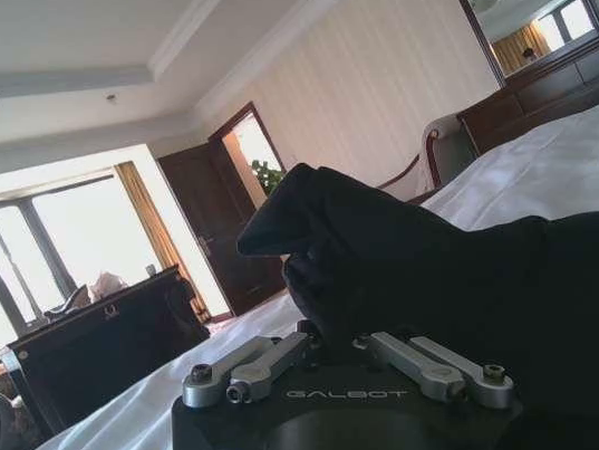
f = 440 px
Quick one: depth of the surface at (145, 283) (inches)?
about 121 inches

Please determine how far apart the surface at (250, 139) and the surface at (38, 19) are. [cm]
about 273 centimetres

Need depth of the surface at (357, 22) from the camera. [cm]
about 381 centimetres

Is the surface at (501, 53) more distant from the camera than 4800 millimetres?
no

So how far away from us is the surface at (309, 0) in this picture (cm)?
about 394 centimetres

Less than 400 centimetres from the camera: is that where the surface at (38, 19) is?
yes

